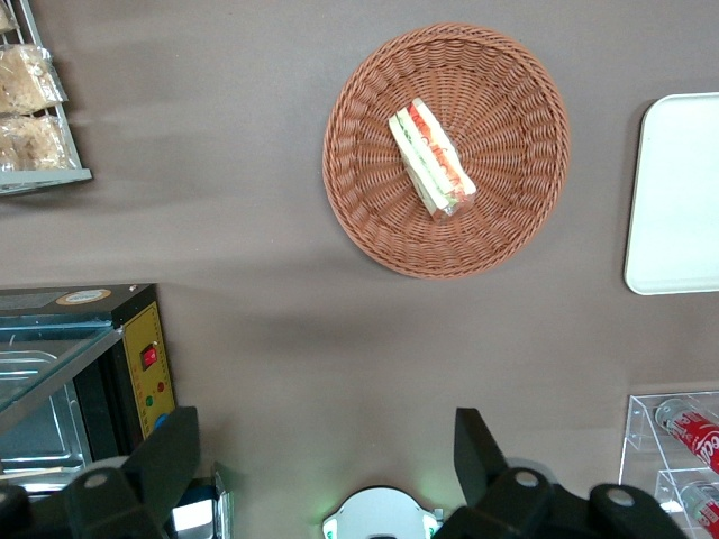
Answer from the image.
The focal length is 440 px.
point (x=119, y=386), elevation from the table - 131 millimetres
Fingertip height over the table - 446 millimetres
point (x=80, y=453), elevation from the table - 123 millimetres
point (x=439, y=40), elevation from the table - 51 millimetres
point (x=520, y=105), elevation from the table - 22 millimetres
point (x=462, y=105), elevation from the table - 15 millimetres
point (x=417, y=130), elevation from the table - 60 millimetres
